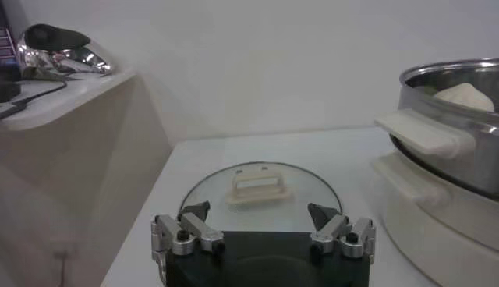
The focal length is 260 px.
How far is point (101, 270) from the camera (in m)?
0.98
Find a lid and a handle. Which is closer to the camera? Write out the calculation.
Lid: pixel (259, 193), depth ≈ 42.5 cm
Handle: pixel (437, 139), depth ≈ 22.5 cm
Compare the depths: 22.5 < 42.5
Answer: handle
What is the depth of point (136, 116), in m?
0.69
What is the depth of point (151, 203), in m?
0.49
